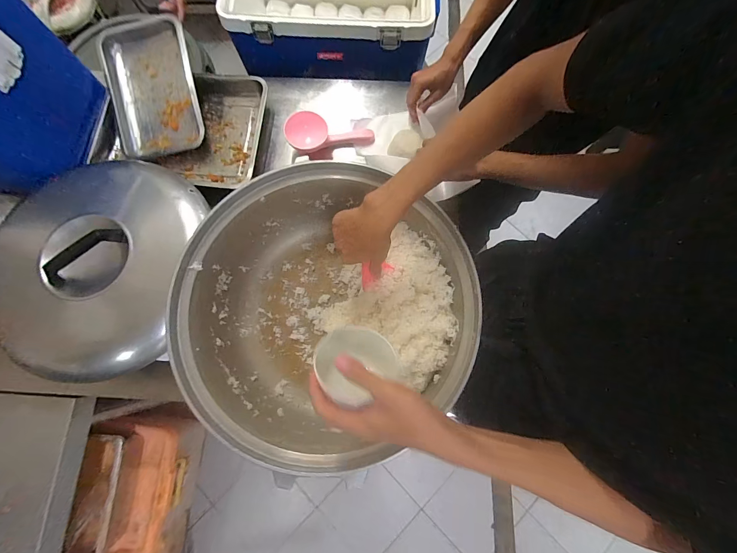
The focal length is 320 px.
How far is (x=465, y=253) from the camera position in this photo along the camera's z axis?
526 millimetres

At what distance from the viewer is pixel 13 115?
1.912ft

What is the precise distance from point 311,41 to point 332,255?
0.534 metres

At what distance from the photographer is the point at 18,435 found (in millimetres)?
874

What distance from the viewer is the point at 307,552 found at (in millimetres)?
1428

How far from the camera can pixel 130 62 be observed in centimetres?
75.9

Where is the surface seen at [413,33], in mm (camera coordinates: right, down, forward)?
(106, -575, 760)

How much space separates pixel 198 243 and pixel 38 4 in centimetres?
160.9

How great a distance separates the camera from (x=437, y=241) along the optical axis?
0.560m

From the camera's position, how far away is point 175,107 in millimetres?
775

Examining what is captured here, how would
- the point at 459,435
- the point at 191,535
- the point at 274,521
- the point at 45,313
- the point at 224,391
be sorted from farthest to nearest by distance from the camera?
the point at 274,521
the point at 191,535
the point at 45,313
the point at 224,391
the point at 459,435

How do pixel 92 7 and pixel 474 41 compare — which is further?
pixel 92 7

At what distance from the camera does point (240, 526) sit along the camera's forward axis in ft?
4.603

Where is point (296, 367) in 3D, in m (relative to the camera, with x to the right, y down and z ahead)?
(-0.146, 0.184, 0.652)

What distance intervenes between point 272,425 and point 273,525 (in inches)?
51.12

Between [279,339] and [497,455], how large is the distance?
1.530ft

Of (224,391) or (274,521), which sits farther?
(274,521)

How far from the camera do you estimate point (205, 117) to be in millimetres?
789

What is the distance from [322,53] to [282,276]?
1.901 ft

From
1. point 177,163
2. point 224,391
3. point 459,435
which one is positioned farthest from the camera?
point 177,163

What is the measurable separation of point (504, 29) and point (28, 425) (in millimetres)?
1511

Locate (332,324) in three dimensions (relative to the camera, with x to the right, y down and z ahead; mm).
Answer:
(-72, 95, 640)

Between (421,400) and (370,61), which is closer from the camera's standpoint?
(421,400)
